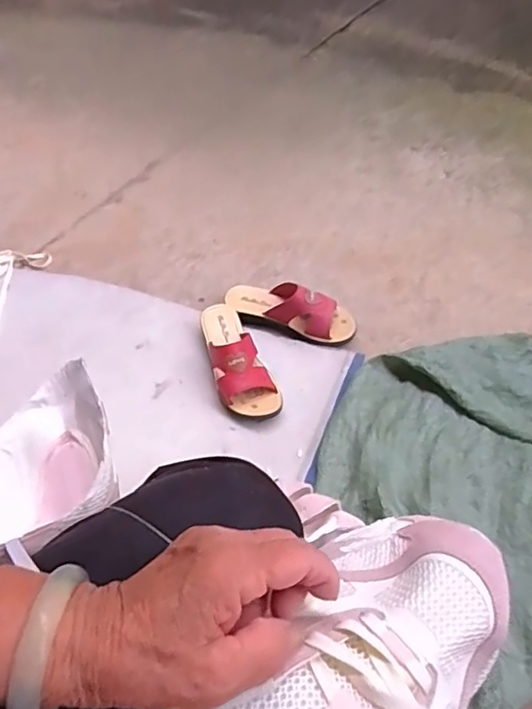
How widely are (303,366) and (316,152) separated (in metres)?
0.613

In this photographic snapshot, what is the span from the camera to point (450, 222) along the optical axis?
1156 millimetres

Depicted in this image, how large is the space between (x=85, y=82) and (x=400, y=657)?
5.504 feet

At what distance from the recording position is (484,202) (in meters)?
1.200

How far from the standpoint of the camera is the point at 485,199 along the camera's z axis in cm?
120.5

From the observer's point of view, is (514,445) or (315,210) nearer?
(514,445)

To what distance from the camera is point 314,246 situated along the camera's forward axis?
1.108 meters

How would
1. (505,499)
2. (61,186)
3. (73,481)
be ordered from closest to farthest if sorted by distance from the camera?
1. (73,481)
2. (505,499)
3. (61,186)

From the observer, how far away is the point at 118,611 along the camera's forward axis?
0.795 feet

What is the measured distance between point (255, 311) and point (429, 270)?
34.7cm

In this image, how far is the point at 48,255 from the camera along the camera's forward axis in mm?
1128

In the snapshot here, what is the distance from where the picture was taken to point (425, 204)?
1.193 m

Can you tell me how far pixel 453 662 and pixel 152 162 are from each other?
123.1cm

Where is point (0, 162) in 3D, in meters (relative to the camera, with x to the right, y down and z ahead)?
(-0.641, -0.463, 1.371)

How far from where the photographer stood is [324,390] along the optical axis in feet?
2.959

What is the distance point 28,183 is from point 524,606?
4.076 ft

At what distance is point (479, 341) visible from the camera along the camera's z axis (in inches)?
36.75

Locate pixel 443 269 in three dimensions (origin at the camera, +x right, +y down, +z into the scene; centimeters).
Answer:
(33.4, -16.0, 107.1)

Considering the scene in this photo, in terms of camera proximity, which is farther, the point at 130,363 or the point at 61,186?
the point at 61,186

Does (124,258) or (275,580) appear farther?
(124,258)

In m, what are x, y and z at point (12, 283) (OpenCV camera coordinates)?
(-0.482, -0.134, 1.078)

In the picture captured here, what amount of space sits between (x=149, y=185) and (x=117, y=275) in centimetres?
26.9

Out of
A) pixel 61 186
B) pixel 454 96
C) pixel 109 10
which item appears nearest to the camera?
pixel 61 186
